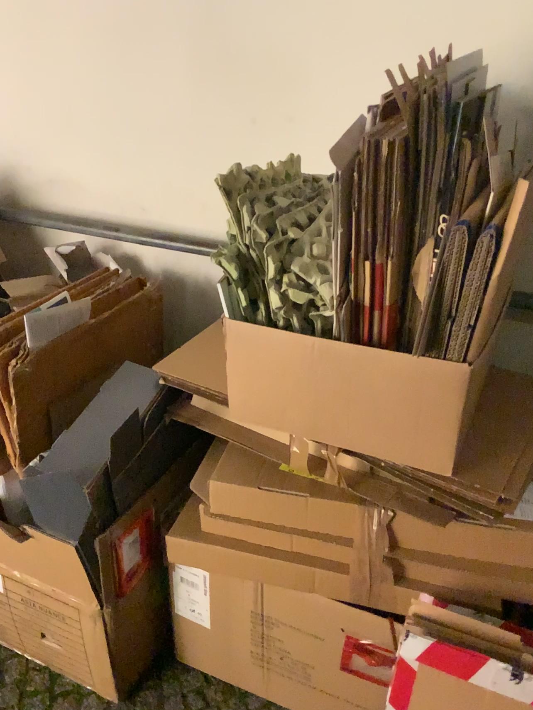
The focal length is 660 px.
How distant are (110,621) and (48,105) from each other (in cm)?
120

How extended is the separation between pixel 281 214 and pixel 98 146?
0.74m

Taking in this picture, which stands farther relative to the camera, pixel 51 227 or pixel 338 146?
pixel 51 227

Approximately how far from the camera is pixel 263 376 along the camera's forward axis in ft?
3.49

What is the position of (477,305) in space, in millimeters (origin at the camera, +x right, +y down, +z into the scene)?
(284, -67, 881)

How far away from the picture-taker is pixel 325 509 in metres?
1.09

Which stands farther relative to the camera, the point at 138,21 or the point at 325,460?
the point at 138,21

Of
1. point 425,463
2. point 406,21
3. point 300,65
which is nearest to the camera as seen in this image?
point 425,463

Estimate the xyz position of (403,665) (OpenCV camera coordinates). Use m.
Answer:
(0.20, 0.44, 0.94)

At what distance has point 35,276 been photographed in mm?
1769

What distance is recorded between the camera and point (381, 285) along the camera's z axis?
3.10 feet

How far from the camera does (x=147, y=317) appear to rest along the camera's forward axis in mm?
1525

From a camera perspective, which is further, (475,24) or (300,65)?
(300,65)

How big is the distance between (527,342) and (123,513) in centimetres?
89

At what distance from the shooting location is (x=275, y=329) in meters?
1.04

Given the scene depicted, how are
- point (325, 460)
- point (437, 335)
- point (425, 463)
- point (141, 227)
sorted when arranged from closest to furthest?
point (437, 335) < point (425, 463) < point (325, 460) < point (141, 227)

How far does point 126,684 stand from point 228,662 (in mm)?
233

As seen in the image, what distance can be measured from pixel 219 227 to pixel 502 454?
0.84 metres

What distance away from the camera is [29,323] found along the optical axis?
1.23 metres

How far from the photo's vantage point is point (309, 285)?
1.02 meters

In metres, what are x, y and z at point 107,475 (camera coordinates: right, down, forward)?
(-0.29, 0.22, 1.19)

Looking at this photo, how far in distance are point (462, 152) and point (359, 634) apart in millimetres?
861

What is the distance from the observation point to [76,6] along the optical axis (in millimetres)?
1454
